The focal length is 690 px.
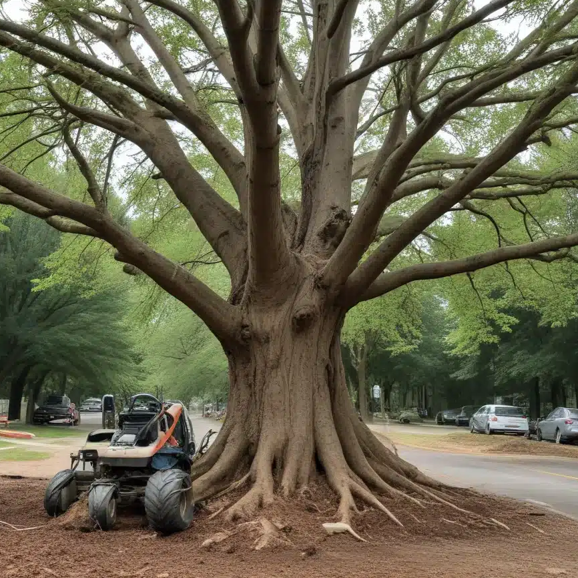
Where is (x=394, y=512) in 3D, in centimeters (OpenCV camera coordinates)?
(129, 273, 843)

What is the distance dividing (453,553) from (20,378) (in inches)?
1463

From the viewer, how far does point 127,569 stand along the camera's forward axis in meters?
5.64

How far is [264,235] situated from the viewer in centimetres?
833

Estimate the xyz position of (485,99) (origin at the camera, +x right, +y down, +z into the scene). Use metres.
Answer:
(3.15, -3.03, 11.10)

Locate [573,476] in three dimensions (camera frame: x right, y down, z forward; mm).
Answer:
(6418, 4237, 15633)

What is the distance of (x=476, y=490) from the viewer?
1244 cm

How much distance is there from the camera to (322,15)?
11.3 metres

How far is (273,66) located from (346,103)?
5.28 meters

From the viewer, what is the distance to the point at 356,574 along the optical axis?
563 centimetres

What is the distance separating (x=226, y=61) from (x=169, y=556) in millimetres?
8668

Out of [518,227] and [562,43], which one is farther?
[518,227]

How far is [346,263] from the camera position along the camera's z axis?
30.3ft

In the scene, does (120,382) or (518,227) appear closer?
(518,227)

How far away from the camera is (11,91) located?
409 inches

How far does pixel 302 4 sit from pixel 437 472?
10.7 meters

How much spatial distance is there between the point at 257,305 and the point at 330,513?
10.1 ft

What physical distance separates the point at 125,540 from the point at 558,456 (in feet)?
60.2

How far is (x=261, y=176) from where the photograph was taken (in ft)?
24.8

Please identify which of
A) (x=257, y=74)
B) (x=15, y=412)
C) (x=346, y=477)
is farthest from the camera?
(x=15, y=412)

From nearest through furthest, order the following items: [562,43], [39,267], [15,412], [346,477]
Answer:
[346,477] < [562,43] < [39,267] < [15,412]

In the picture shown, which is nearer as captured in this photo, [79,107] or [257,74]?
[257,74]

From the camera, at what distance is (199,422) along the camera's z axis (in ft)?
189
